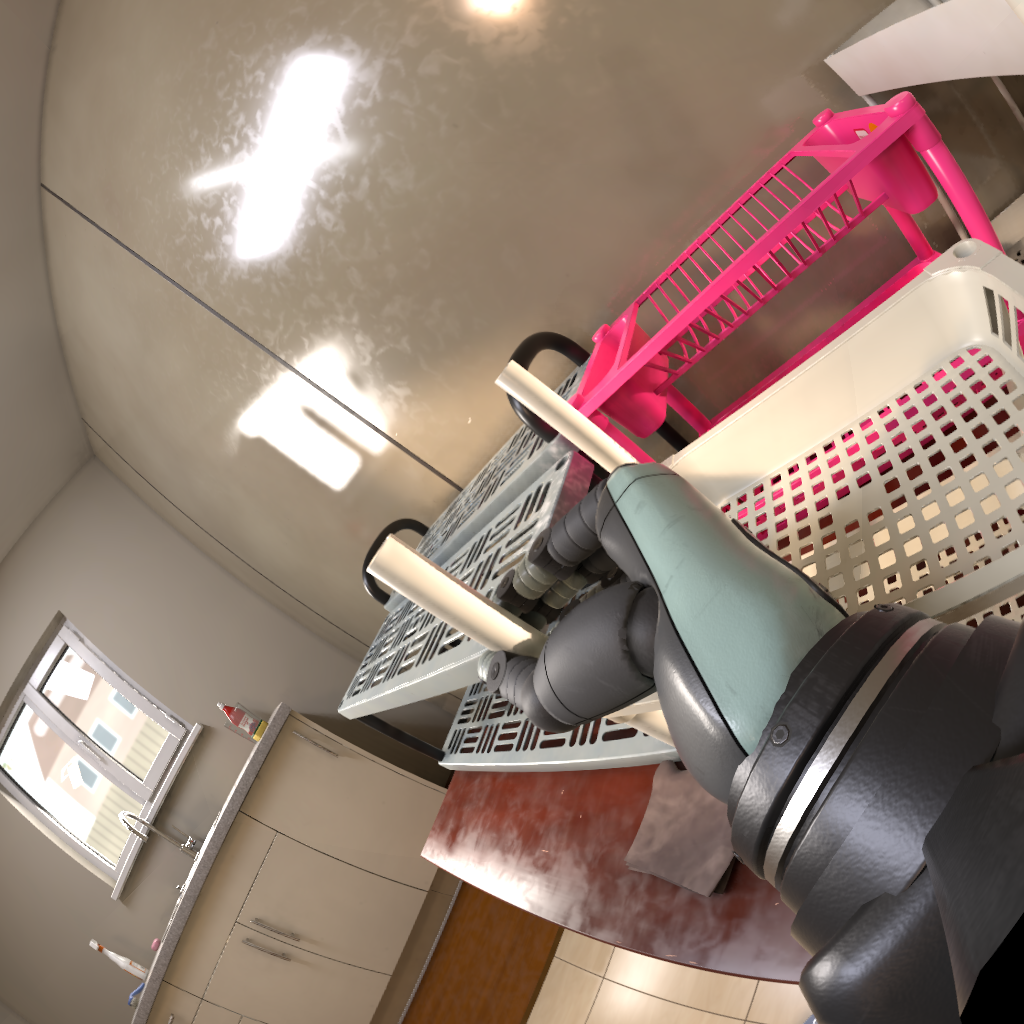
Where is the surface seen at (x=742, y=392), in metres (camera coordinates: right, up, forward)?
(0.315, 0.164, 0.540)

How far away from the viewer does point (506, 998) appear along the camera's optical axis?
2.384 feet

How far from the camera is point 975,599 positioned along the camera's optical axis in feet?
0.227

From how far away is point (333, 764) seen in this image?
1.252 metres

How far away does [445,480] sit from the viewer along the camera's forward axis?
33.99 inches

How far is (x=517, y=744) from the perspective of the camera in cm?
54.8

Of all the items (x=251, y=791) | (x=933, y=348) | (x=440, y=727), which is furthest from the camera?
(x=440, y=727)

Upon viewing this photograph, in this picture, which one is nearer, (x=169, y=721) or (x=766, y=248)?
(x=766, y=248)

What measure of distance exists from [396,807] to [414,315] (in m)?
1.505

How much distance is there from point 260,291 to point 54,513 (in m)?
1.981

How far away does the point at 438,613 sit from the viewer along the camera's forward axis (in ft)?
0.551

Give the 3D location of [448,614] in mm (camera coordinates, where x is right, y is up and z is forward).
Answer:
(-24, -39, 167)

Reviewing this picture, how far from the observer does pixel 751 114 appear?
0.291m

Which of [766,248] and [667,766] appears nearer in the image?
[766,248]

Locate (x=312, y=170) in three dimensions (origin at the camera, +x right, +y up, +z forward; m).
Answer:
(-0.293, 0.501, 0.473)

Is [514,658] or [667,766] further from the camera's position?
[667,766]

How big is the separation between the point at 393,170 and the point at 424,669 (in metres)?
0.607

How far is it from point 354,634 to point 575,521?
1.787 meters

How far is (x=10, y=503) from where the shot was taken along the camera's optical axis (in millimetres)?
1074

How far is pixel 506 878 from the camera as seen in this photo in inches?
15.89

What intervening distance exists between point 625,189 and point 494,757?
2.476 feet

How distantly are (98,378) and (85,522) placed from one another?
88.4 centimetres

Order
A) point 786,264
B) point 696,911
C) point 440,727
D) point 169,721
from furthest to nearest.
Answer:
point 440,727 > point 169,721 > point 786,264 > point 696,911
